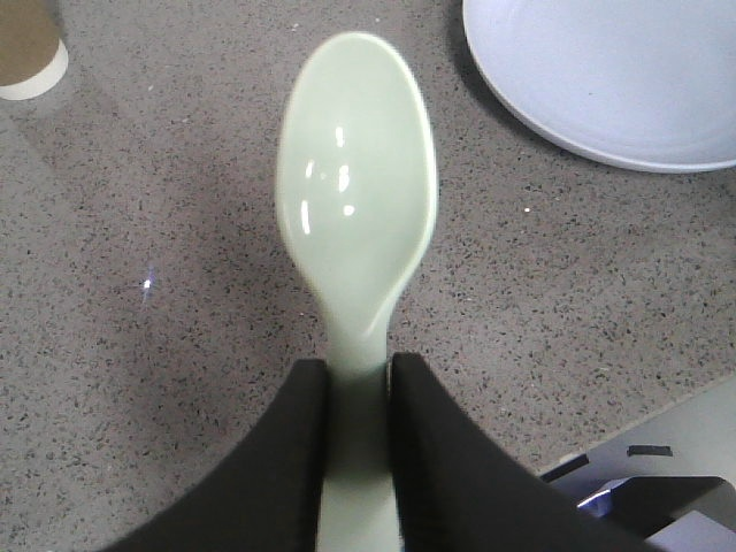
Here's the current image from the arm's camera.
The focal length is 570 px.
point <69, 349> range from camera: 12 inches.
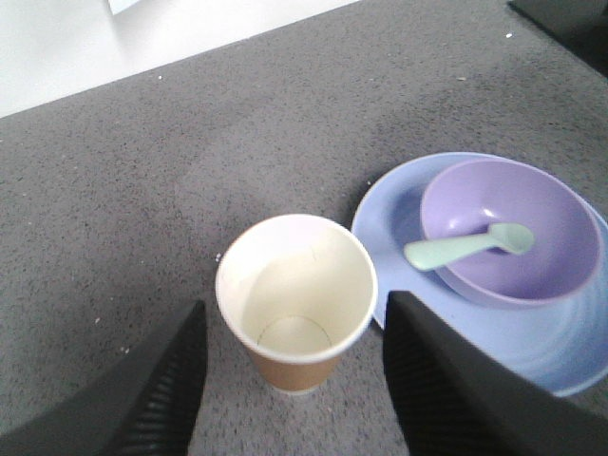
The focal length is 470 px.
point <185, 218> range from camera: 17 inches.
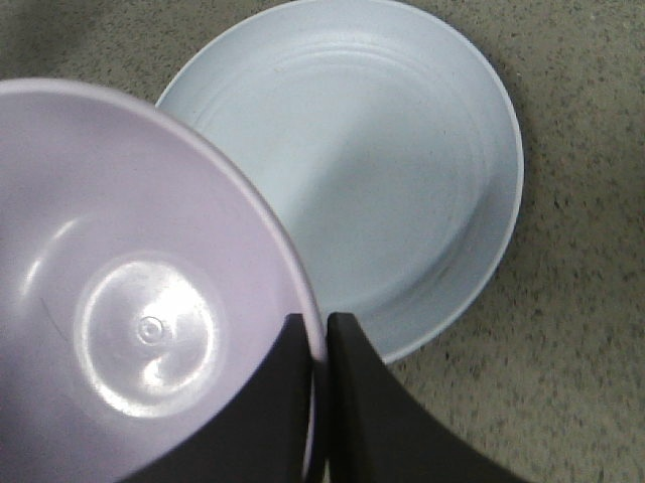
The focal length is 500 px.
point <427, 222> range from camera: 10 inches.
